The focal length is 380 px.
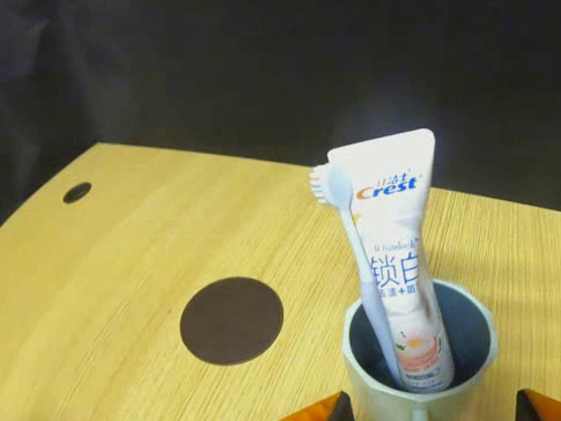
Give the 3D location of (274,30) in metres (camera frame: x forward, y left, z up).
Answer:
(0.329, 0.023, 0.196)

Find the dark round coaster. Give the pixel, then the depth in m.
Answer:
(230,319), 0.288 m

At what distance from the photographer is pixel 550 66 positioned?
0.218 metres

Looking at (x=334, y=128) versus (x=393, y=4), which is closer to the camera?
(x=393, y=4)

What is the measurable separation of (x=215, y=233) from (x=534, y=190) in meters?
0.337

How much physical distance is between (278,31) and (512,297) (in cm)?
35.0

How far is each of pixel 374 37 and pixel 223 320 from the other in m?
0.294

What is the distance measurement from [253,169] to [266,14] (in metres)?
0.216

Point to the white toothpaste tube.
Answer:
(393,253)

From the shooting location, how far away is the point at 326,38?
12.23 inches

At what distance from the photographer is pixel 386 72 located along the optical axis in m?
0.309

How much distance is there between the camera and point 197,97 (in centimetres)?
45.5

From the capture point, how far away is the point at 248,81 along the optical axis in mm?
398

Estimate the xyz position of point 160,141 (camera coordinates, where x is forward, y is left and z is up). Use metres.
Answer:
(0.564, 0.200, 0.121)

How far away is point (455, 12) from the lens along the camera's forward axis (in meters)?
0.231

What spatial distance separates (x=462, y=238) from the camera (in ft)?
1.013

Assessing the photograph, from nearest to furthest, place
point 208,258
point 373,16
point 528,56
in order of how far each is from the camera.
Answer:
point 528,56 → point 373,16 → point 208,258

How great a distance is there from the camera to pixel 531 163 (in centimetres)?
29.6

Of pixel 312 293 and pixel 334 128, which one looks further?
pixel 334 128

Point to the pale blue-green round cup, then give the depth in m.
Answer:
(421, 412), 0.130 m
